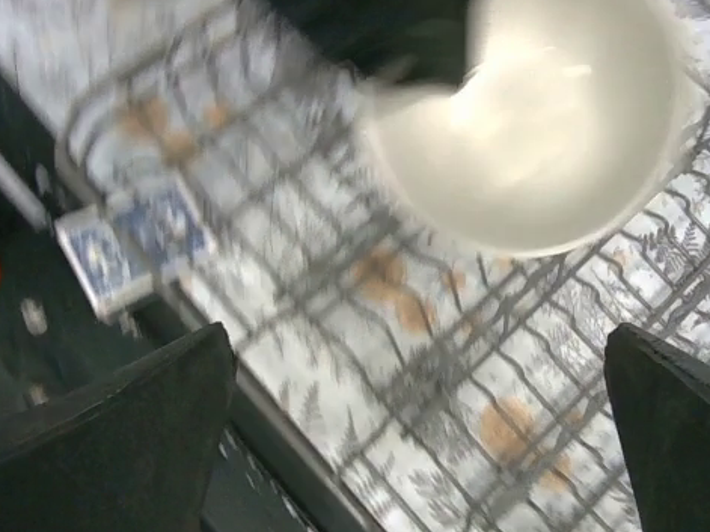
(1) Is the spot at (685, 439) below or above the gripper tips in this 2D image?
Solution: Below.
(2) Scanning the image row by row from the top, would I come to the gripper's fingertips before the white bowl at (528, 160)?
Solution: No.
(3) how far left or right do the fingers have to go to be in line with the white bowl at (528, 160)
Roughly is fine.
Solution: Right by 2 inches.
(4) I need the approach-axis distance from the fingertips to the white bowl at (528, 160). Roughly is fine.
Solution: 5 inches.
